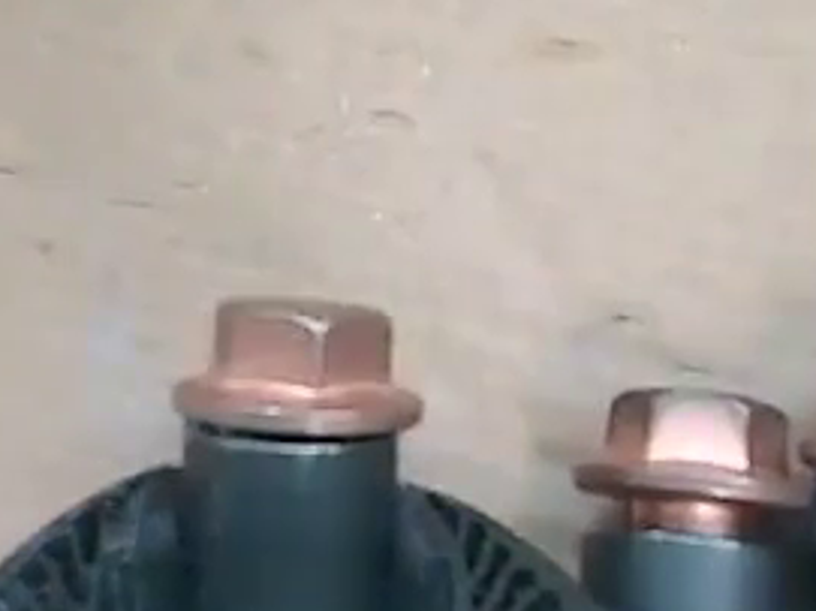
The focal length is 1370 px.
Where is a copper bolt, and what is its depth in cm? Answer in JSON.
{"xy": [299, 365], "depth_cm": 11.5}
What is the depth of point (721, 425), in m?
0.123
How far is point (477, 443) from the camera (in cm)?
14.9
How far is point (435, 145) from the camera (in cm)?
16.1
